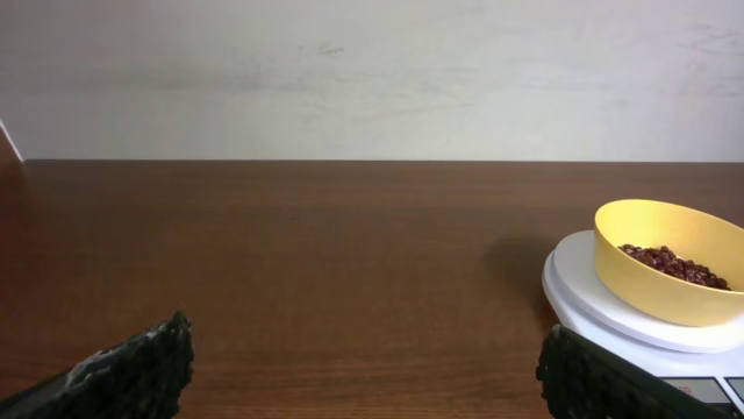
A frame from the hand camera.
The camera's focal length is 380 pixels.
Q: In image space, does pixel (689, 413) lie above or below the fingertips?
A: Below.
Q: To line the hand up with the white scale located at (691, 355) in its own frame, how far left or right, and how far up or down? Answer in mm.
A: Right by 228 millimeters; down by 138 millimeters.
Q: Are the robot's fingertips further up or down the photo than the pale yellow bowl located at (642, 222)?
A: Down.
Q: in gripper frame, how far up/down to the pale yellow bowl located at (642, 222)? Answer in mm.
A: Down by 87 millimeters.
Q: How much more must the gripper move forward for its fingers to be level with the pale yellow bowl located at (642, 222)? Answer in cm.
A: 22.9 centimeters.
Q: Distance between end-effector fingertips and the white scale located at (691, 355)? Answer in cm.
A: 29.3 centimeters.
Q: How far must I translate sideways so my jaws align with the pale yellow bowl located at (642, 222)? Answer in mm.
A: Right by 244 millimeters.
